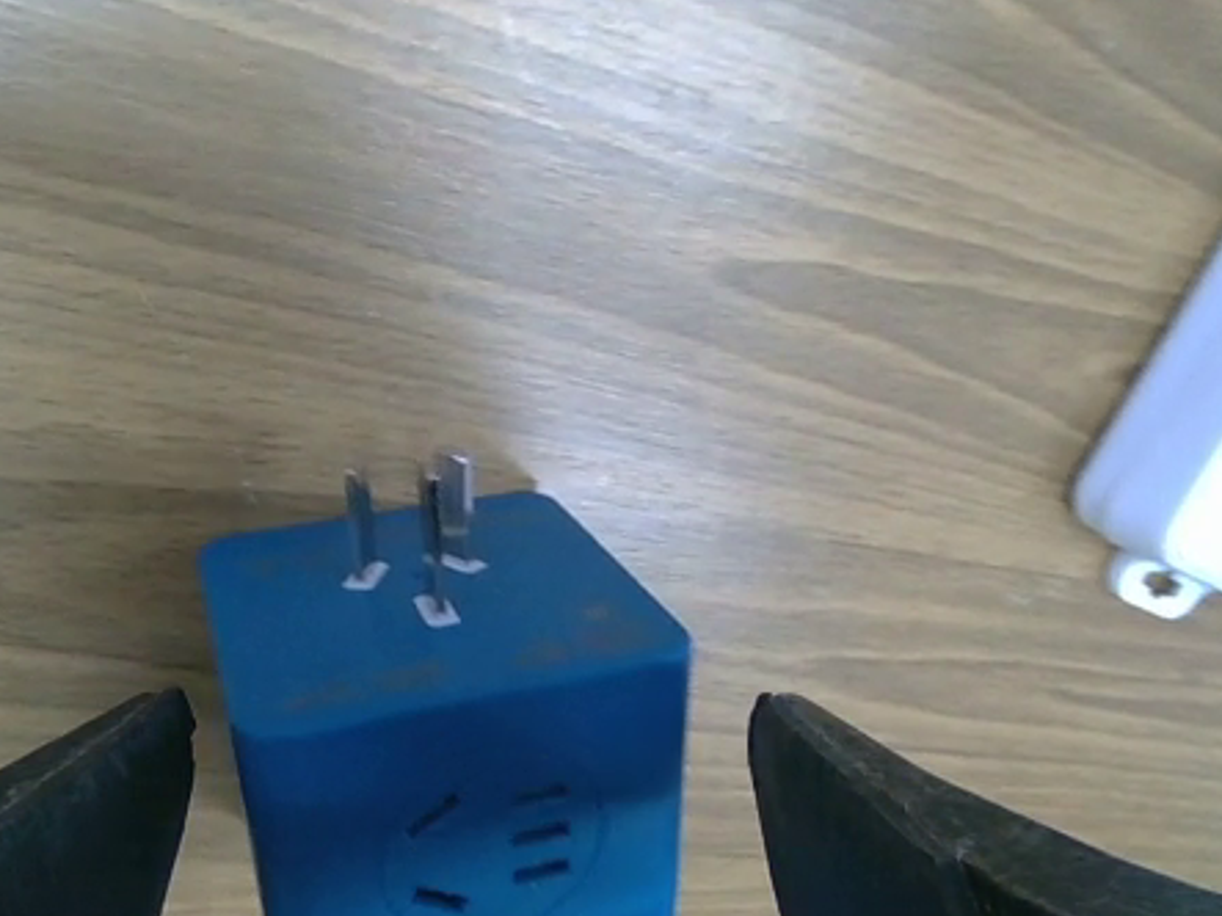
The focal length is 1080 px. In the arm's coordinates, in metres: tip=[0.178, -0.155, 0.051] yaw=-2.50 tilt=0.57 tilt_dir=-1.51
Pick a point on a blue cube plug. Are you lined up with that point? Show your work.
Blue cube plug: pixel (445, 762)
Spot straight below the gripper: (470, 715)
Error right in the image ~ -0.009 m
Error up in the image ~ 0.006 m (as if seen from straight overhead; perspective puts the point's pixel below the landing spot)
Image right, in the arm's axes = (cos(yaw), sin(yaw)) = (cos(-2.50), sin(-2.50)) = (-0.801, -0.598)
Image up, in the arm's axes = (-sin(yaw), cos(yaw)) = (0.598, -0.801)
Move = error right * image right + error up * image up = -0.009 * (-0.801, -0.598) + 0.006 * (0.598, -0.801) = (0.011, 0.001) m
Goal = tip + move = (0.178, -0.155) + (0.011, 0.001) = (0.189, -0.154) m
Length of the move = sqrt(0.011**2 + 0.001**2) = 0.011 m
Lined up (within 0.02 m)? 0.011 < 0.02, so yes
